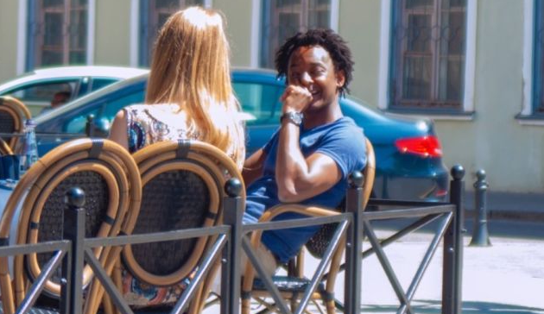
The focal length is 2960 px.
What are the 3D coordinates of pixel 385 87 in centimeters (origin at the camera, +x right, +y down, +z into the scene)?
(150, -92, 3912)

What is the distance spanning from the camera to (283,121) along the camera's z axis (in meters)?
10.9

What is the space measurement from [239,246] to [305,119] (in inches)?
116

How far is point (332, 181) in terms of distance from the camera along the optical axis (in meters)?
10.9

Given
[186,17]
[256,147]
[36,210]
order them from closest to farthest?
[36,210] → [186,17] → [256,147]

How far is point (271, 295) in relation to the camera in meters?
9.30

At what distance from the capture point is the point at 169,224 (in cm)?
938

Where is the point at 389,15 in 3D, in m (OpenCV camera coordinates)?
(1.55, -1.86, 39.03)

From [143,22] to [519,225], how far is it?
11917mm

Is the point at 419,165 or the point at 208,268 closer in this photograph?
the point at 208,268

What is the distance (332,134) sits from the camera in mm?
11292

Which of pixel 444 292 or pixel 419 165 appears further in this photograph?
pixel 419 165

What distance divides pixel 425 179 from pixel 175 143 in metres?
17.8

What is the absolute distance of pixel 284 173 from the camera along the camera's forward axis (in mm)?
10726

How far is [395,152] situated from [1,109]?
8.94 metres

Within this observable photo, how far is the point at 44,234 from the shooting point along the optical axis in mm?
8898

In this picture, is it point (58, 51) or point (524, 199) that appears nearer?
point (524, 199)

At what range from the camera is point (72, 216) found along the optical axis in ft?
24.8

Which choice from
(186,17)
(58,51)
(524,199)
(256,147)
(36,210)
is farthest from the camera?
(58,51)

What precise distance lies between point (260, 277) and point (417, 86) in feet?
99.0

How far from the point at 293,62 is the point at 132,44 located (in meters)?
30.3

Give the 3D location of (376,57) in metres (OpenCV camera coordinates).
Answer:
(1.38, -1.32, 39.18)

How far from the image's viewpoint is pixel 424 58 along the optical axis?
38.9 meters
